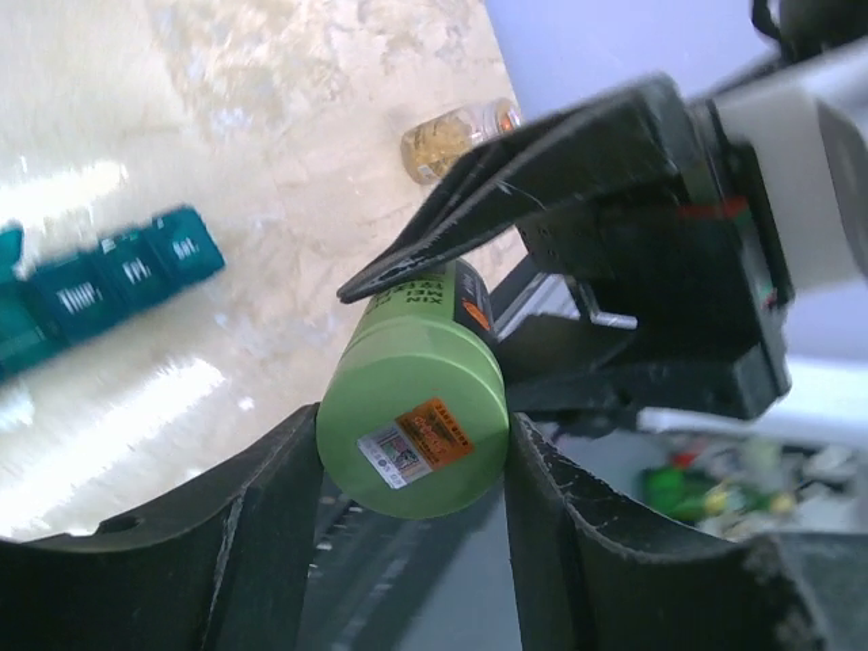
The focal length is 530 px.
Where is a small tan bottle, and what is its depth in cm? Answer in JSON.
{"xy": [431, 145], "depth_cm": 43.3}
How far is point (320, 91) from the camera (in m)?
0.388
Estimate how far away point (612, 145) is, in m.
0.132
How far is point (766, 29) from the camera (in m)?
0.172
